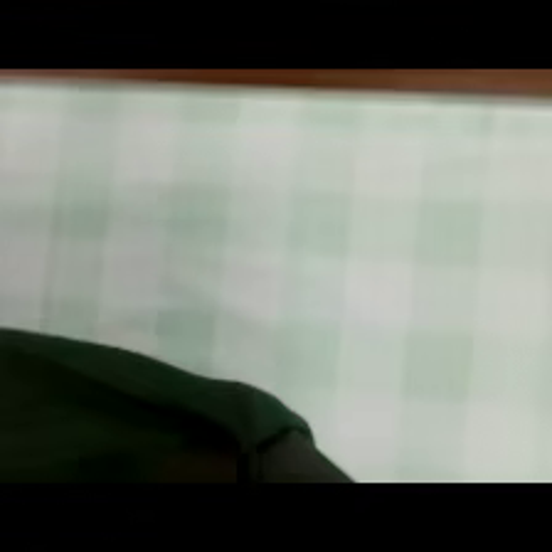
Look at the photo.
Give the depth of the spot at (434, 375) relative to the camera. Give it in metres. 0.339 m
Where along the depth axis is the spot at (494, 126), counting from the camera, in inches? 13.9 in
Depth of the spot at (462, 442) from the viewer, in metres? 0.336 m
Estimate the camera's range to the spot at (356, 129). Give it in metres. 0.363 m
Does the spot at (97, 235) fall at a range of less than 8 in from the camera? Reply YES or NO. NO
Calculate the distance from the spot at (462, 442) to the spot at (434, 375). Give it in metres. 0.042 m
